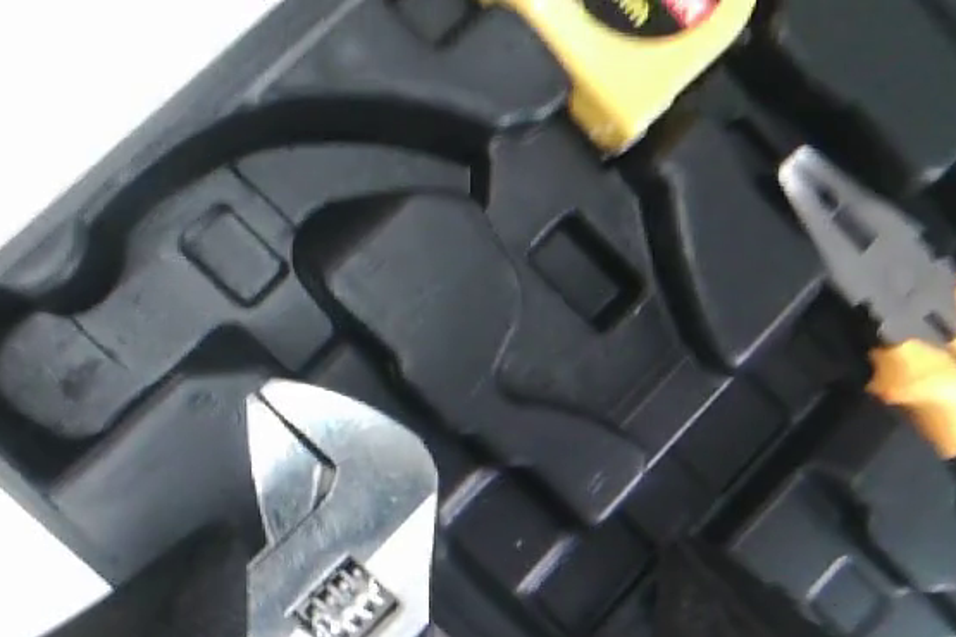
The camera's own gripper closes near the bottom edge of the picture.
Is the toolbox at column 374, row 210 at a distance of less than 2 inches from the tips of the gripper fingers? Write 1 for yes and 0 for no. 0
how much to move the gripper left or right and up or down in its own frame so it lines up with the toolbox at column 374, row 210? left 0.5 inches, up 1.7 inches
